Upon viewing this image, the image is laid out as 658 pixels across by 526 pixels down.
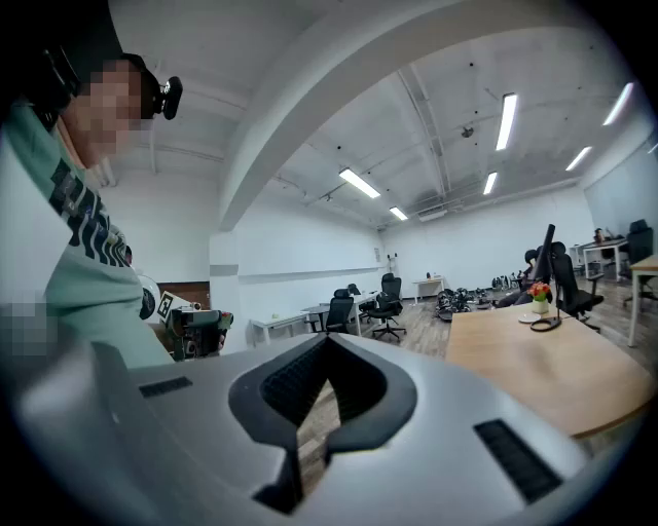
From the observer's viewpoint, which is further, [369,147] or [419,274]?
[419,274]

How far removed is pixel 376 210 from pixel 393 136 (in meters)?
2.89

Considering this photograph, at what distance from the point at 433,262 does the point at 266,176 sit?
18.733 feet

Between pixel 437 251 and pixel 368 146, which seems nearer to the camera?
pixel 368 146

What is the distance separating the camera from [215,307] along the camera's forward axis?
1.81 metres

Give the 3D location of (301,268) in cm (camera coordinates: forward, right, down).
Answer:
(315.2, -57.3, 20.7)

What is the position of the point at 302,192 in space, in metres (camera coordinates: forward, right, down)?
(2.981, -0.544, -1.333)

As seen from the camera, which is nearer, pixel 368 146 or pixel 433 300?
pixel 368 146

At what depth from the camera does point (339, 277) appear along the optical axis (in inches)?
156.71

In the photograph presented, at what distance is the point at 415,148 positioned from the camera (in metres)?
2.47

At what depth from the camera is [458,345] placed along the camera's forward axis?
62.6 centimetres

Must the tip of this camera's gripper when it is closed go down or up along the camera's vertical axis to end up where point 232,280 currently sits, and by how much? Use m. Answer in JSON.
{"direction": "down", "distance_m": 0.276}

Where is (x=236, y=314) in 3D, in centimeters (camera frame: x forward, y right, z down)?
(200.0, -134.9, 82.1)

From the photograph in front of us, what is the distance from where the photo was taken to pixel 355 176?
2339mm

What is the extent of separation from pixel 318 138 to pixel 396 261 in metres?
5.16

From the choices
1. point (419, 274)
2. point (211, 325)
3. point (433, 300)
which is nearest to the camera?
point (211, 325)

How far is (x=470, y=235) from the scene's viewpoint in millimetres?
4065

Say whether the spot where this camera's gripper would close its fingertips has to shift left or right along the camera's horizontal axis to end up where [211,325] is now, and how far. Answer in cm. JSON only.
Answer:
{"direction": "left", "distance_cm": 23.2}

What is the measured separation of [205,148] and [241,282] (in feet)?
6.84

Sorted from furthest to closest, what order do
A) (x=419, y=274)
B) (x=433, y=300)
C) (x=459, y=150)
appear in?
(x=419, y=274) → (x=433, y=300) → (x=459, y=150)

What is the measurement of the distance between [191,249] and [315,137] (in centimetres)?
248.0

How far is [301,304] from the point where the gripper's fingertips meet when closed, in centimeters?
309.0

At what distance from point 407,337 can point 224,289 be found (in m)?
3.05

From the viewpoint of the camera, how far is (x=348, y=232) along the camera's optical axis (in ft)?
14.98

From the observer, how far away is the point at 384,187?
147.50 inches

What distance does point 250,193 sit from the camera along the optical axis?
52.60 inches

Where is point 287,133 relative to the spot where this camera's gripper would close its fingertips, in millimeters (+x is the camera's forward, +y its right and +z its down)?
(690, -256, -834)
